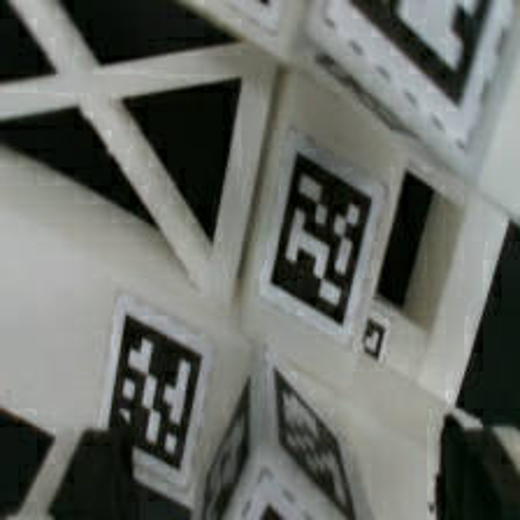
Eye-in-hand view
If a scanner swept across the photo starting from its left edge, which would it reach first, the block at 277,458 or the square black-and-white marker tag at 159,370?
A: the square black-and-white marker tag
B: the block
A
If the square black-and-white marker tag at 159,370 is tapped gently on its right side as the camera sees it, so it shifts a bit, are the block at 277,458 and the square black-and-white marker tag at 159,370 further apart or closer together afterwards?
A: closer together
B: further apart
B
